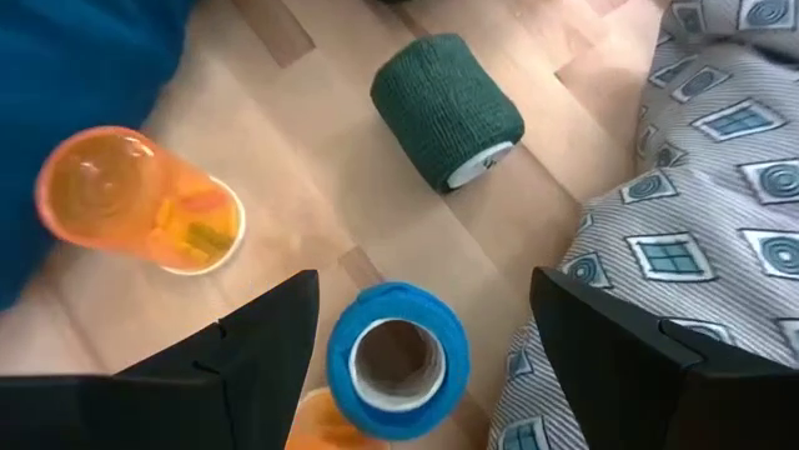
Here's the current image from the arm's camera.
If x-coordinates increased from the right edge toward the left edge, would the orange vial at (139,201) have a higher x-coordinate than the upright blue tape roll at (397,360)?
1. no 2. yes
2

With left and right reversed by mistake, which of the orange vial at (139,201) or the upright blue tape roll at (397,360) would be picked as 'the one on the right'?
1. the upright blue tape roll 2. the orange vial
2

